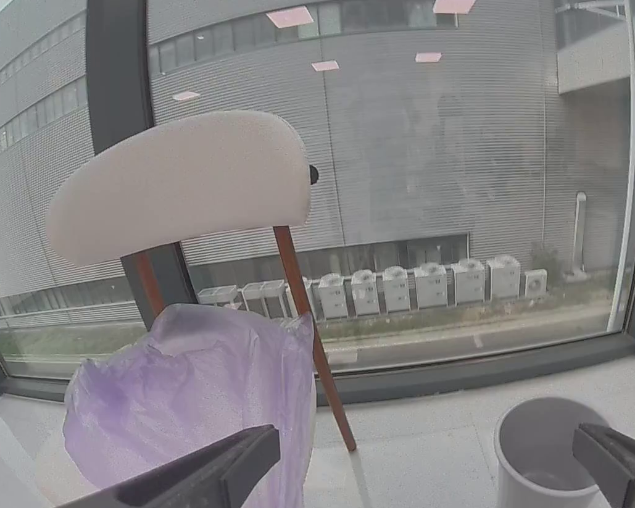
the depth at point (174, 24)?
A: 760 millimeters
B: 2483 millimeters
C: 1373 millimeters

A

how far apart point (236, 139) and point (174, 24)
A: 1024 millimeters
B: 1767 millimeters
C: 593 millimeters
D: 3050 millimeters

C

From the camera, how far is point (601, 113)?
A: 1301 millimeters
B: 598 millimeters

B

If you measured straight from point (601, 113) to point (422, 354) with a ruler, what would you get?
A: 874 millimeters
B: 406 millimeters

A

what is distance of point (520, 183) to the camera
A: 358 millimeters
B: 705 millimeters

B

Quick check: how far is point (556, 447) from point (520, 183)?
A: 643 millimeters
B: 148 millimeters
C: 71 millimeters
D: 308 millimeters

A

Give me the range from the camera to point (236, 139).
A: 219 millimeters
B: 473 millimeters
C: 322 millimeters

B

quick q: point (425, 45) farther from cam than point (422, 354)?
A: Yes
B: No

B

